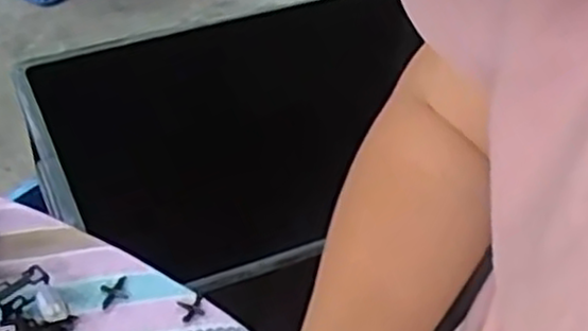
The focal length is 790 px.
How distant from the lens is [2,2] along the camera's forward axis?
2.288 meters

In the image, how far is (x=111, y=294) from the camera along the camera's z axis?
52.9cm

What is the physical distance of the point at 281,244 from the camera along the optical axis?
1.582 meters

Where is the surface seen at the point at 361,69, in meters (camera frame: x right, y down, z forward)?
(0.112, -0.161, 1.334)

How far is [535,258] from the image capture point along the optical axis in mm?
263

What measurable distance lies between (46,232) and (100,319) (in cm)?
8.8

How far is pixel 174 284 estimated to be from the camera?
0.538m

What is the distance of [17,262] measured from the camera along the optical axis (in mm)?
540

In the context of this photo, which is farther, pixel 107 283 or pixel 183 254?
pixel 183 254

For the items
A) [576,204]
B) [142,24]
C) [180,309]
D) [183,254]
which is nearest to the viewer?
[576,204]

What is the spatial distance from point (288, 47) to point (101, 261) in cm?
71.7

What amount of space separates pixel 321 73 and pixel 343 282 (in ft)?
3.155

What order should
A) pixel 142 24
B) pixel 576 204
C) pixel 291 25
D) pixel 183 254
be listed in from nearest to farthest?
pixel 576 204
pixel 291 25
pixel 183 254
pixel 142 24

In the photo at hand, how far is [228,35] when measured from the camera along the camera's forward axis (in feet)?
3.686

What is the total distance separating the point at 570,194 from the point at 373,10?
39.76 inches

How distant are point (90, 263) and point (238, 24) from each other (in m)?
0.624

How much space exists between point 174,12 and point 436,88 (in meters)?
1.784

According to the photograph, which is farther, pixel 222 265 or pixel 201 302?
pixel 222 265

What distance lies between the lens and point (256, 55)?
1203 mm

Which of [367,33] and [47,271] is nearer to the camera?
[47,271]

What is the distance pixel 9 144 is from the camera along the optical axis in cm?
184.9

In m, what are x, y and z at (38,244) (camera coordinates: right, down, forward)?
(-0.182, 0.056, 0.554)

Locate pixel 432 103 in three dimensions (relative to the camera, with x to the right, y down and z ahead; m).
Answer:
(0.068, -0.031, 0.395)
